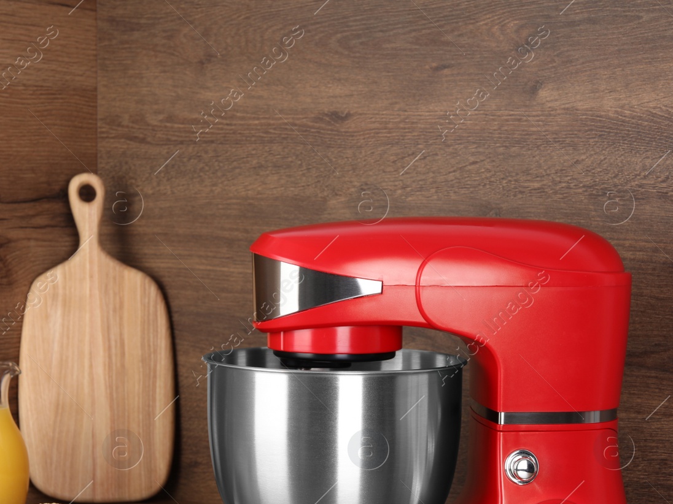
The depth of point 291,381 is 1.132m.
The image puts the stainless steel mixing bowl at pixel 333,449 at a depth of 1.129m.
The range from the camera to the red stand mixer at pixel 368,392 is 1.128m.
Along the camera's viewing axis, point 237,190 is 1.536m out.
Between point 27,279 and point 514,355, the greater distance from the camera belongs to point 27,279.
